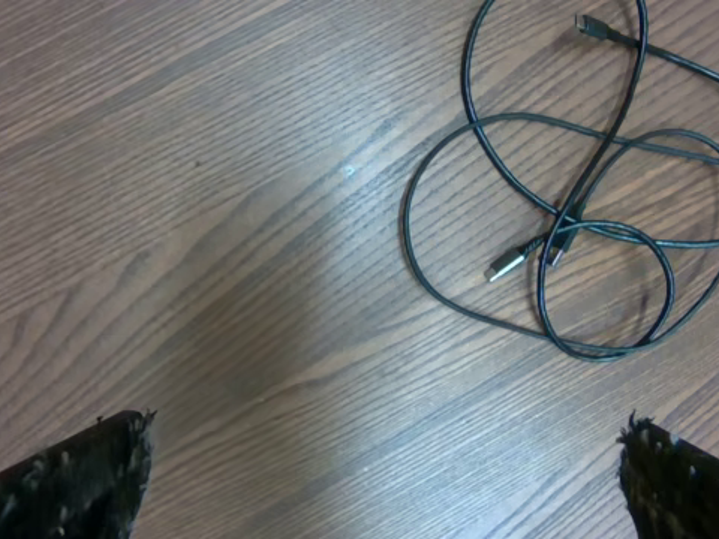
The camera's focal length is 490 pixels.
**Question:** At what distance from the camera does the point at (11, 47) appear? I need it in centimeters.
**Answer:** 30.5cm

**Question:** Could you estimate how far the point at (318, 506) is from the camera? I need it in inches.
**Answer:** 13.4in

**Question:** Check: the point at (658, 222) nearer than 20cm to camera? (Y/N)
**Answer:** N

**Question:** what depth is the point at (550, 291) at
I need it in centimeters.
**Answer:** 34.0cm

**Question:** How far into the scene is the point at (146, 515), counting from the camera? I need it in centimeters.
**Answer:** 33.3cm

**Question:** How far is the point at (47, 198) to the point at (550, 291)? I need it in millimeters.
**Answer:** 337mm

